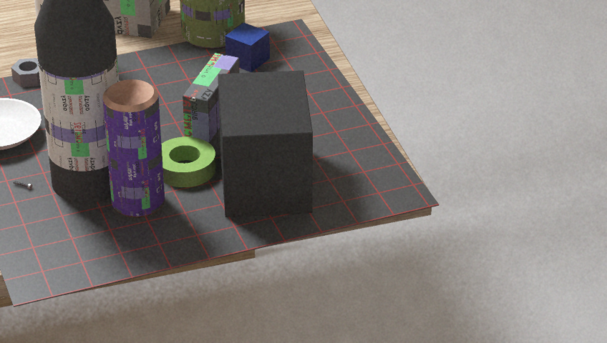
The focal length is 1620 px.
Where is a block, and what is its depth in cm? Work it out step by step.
Pixel: (248, 46)
Edges: (225, 47), (269, 47)
Size in pixels = 269 - 225 = 44 px
Physical size ≈ 4.9 cm
Depth = focal length · physical size / size in pixels = 1620 · 4.9 / 44 = 180.4 cm
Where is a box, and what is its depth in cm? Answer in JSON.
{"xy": [207, 99], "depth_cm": 165.1}
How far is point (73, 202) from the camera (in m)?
1.62
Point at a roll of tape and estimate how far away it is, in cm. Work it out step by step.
Pixel: (188, 170)
Edges: (162, 161), (215, 161)
Size in pixels = 215 - 162 = 53 px
Physical size ≈ 5.3 cm
Depth = focal length · physical size / size in pixels = 1620 · 5.3 / 53 = 162.0 cm
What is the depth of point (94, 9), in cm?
151.7
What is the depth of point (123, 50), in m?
1.86
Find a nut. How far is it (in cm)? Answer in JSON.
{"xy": [26, 72], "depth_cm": 178.7}
